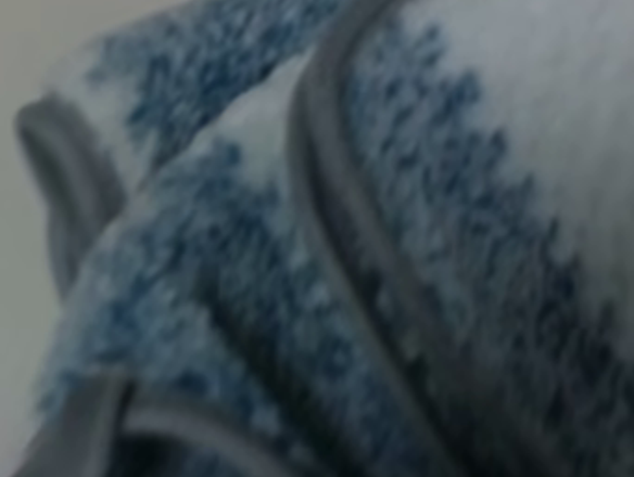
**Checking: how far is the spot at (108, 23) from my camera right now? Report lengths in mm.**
It's 232 millimeters away.

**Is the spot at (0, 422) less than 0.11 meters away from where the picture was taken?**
no

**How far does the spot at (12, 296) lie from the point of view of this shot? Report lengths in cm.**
21.5 centimeters.

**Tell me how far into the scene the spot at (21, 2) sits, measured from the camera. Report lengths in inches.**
I'd say 8.9 inches.

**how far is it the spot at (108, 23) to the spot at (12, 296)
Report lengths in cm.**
6.0 centimeters

